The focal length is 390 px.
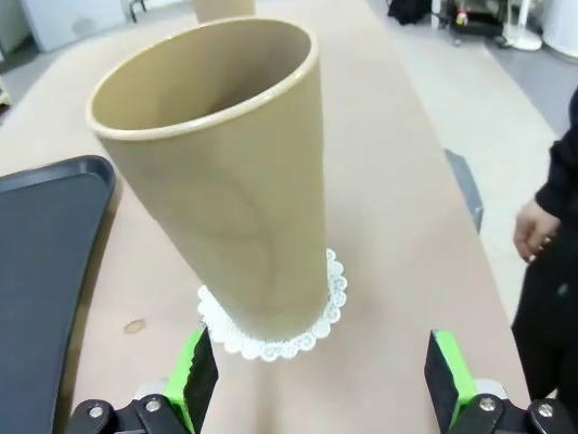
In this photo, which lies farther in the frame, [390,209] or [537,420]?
[390,209]

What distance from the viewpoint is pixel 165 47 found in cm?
14.8

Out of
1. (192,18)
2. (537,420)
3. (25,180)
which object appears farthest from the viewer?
(192,18)

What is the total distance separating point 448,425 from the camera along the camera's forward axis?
9.8cm

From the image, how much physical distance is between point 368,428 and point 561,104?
225.5 cm

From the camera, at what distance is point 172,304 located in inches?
9.92

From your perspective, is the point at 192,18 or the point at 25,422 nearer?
the point at 25,422

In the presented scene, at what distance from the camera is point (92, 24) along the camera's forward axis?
337.6 cm

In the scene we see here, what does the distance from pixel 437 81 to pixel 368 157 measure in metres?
1.940

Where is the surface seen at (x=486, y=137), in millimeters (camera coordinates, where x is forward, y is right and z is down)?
(1624, 904, -375)

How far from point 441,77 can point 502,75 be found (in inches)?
15.69

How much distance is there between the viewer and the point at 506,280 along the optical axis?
115.8cm

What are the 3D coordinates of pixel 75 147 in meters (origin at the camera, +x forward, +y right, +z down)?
(0.401, -0.246, -0.081)

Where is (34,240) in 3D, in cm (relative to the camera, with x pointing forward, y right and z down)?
(31.0, -23.6, 1.9)

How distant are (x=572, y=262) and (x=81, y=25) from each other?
14.496 ft

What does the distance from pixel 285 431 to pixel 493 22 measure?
283.1cm

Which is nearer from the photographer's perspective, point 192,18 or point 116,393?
point 116,393

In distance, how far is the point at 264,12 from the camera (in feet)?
1.923

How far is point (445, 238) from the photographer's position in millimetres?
258

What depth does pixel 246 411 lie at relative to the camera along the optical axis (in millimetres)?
200

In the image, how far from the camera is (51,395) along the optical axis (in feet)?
0.692

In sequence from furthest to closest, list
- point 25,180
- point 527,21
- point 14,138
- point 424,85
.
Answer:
point 527,21, point 424,85, point 14,138, point 25,180

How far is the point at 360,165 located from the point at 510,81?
2132 mm
